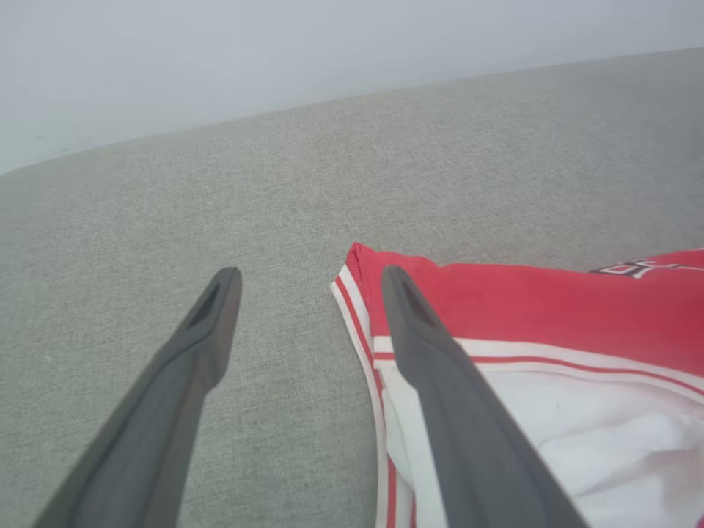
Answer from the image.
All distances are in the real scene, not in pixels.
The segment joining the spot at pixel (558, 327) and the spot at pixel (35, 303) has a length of 0.338 meters.
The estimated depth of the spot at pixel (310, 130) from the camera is 0.360 meters.
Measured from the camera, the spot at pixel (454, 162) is 0.313 meters away.
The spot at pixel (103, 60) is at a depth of 0.458 meters.
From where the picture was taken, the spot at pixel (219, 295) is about 0.091 meters away.
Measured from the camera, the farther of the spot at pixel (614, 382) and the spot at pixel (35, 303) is the spot at pixel (35, 303).
